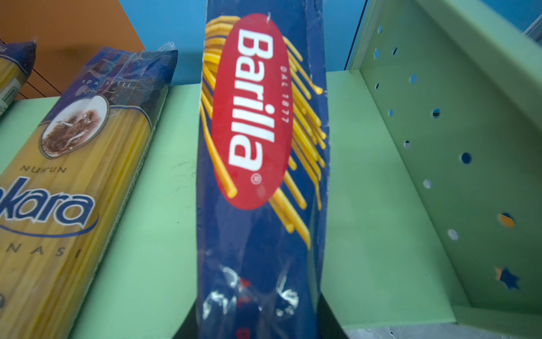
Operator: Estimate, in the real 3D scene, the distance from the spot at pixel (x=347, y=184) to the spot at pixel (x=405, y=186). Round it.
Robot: The distance from the spot at pixel (x=347, y=184) to the spot at pixel (x=405, y=186) is 4 cm.
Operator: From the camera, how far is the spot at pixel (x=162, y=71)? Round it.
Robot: Along the camera's viewing axis, the spot at pixel (x=162, y=71) is 18 cm out.
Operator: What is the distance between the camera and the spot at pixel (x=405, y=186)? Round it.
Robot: Relative to the camera, the spot at pixel (x=405, y=186) sits at a depth of 14 cm.
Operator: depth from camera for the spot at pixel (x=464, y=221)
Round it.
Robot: Looking through the camera, the spot at pixel (x=464, y=221) is about 10 cm away.
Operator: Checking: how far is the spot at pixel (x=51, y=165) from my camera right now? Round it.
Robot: The camera sees the spot at pixel (x=51, y=165) at a depth of 12 cm.
